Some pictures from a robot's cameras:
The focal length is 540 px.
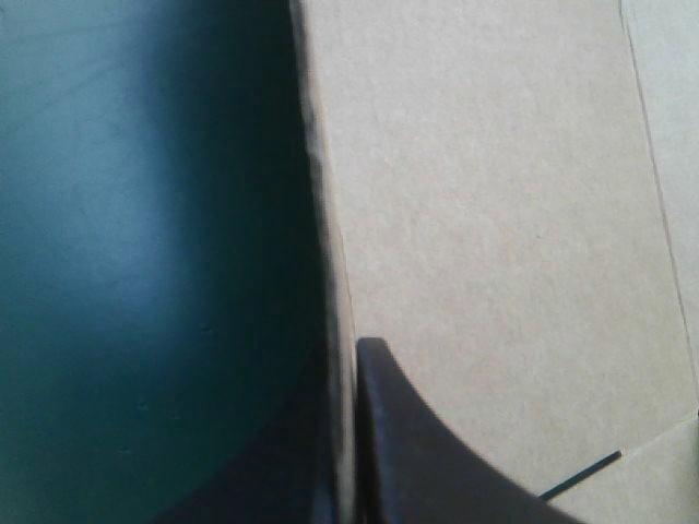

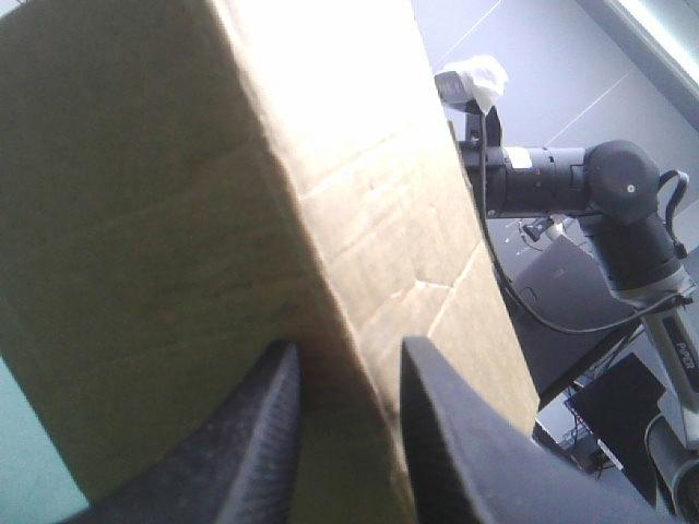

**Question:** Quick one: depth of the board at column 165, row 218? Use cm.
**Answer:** 11.3 cm

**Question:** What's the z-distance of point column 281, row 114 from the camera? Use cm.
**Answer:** 10.8 cm

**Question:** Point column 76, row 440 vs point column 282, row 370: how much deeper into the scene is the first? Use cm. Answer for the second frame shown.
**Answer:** 4.0 cm

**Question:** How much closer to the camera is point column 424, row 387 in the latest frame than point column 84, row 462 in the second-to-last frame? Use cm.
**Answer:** 6.7 cm

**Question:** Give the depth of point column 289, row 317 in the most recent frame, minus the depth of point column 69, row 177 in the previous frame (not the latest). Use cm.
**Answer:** -5.6 cm

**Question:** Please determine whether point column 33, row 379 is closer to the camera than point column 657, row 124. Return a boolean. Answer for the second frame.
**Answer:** True

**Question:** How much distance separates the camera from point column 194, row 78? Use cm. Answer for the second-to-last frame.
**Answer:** 18.8 cm

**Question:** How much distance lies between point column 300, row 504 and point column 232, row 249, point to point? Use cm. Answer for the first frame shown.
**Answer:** 12.9 cm

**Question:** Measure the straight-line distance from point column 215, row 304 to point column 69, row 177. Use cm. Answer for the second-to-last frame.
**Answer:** 6.0 cm

